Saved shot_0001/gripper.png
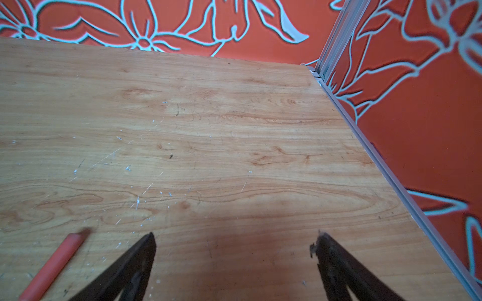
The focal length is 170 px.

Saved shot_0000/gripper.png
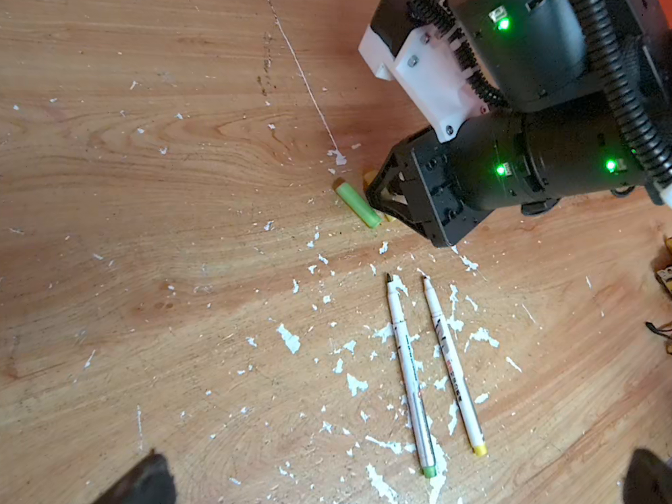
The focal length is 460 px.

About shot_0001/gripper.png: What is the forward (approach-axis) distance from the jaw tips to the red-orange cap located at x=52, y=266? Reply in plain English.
Ignoring sideways offset, the red-orange cap located at x=52, y=266 is ahead of the fingertips along the tool axis by 0.5 inches.

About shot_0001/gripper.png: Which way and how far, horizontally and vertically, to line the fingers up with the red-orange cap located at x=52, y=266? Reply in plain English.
The horizontal and vertical correction to target the red-orange cap located at x=52, y=266 is 5.3 inches to the left and 1.8 inches down.

